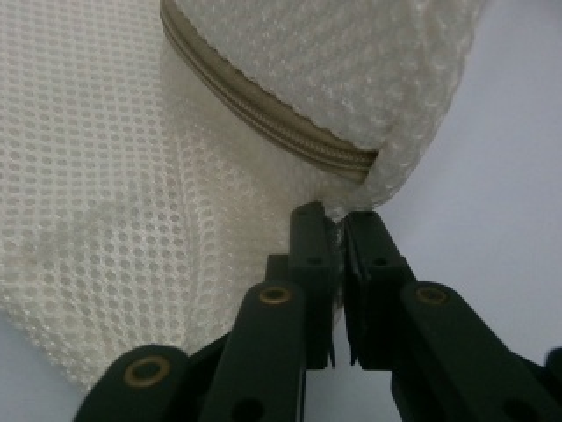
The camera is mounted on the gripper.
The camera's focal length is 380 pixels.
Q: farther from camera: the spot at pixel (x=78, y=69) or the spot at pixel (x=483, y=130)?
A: the spot at pixel (x=483, y=130)
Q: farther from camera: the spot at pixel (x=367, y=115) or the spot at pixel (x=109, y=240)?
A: the spot at pixel (x=109, y=240)
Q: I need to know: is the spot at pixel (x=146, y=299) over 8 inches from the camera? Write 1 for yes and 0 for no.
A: 0
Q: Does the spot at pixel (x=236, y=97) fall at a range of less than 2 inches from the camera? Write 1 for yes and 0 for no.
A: 0
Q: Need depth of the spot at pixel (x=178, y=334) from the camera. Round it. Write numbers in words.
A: four inches
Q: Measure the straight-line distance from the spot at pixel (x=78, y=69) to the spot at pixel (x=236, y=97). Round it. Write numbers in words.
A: three inches
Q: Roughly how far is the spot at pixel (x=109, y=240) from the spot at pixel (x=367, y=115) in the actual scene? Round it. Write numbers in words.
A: three inches
